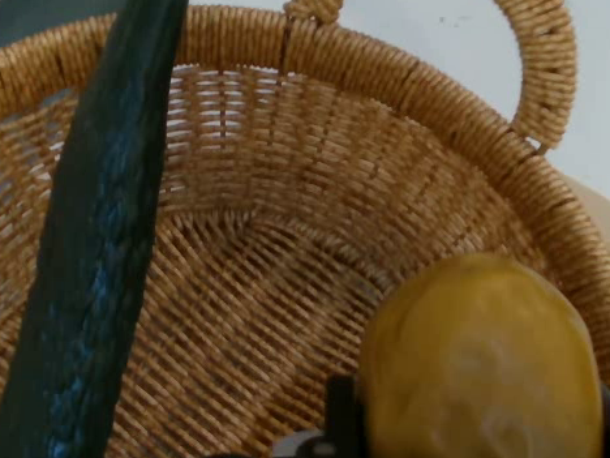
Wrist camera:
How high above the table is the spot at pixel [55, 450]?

0.060 m

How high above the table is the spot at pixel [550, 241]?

0.065 m

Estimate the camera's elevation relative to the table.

0.295 m

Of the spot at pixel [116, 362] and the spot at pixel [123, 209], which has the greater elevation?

the spot at pixel [123, 209]

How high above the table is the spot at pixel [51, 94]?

0.061 m

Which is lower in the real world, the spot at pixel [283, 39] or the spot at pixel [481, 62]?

the spot at pixel [481, 62]

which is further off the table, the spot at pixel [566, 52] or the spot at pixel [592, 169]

the spot at pixel [566, 52]

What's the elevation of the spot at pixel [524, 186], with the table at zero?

0.069 m

